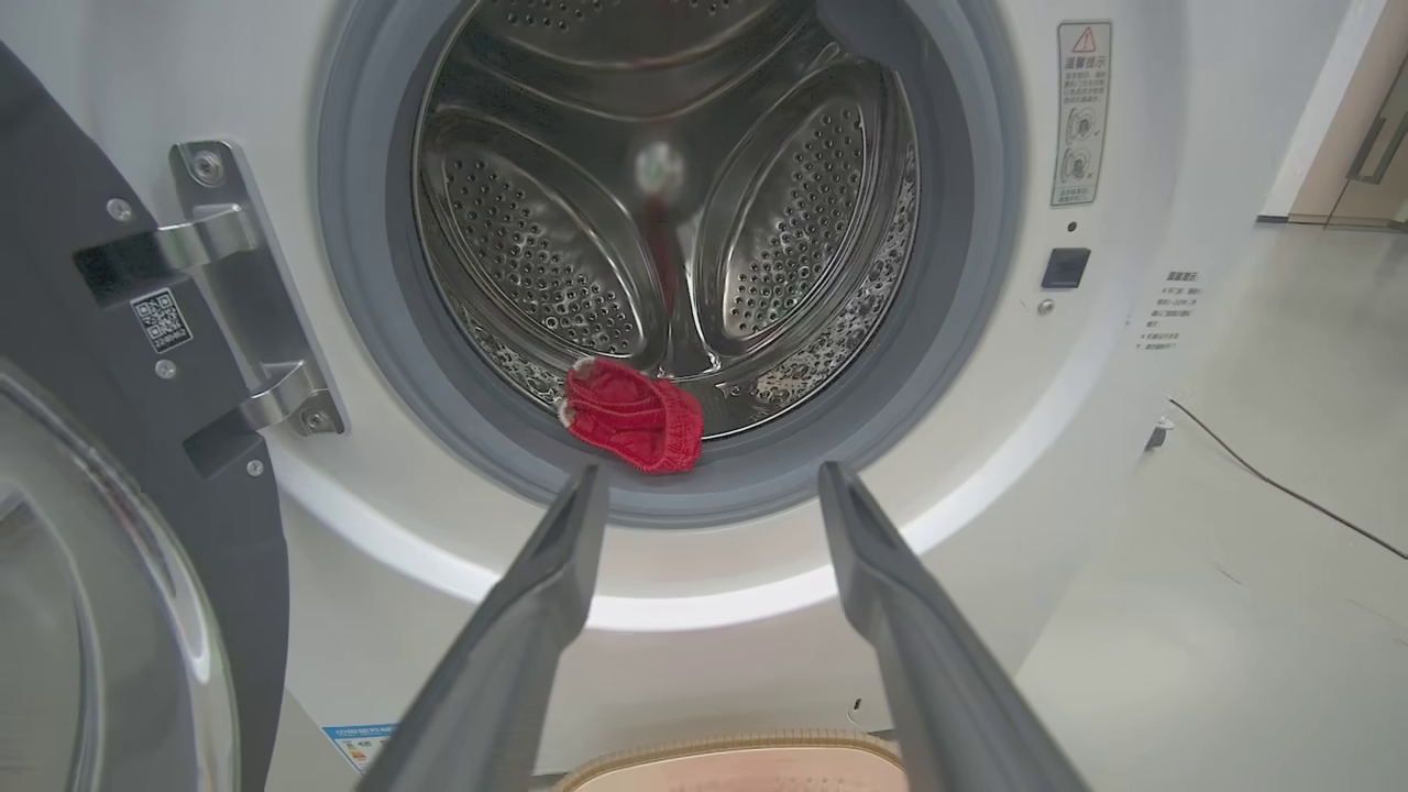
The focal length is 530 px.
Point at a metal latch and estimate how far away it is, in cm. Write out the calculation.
Position in the image: (217, 245)
Edges: (179, 144), (281, 421)
Span in the image = sqrt((281 - 179)^2 + (421 - 144)^2) = 295 px
Physical span ≈ 11.2 cm
Depth = focal length * physical span / span in the image = 530 * 11.2 / 295 = 20.1 cm
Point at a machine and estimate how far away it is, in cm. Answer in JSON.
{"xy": [965, 227], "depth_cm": 24.8}
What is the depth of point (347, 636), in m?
0.31
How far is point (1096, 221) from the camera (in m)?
0.25
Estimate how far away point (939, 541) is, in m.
0.33
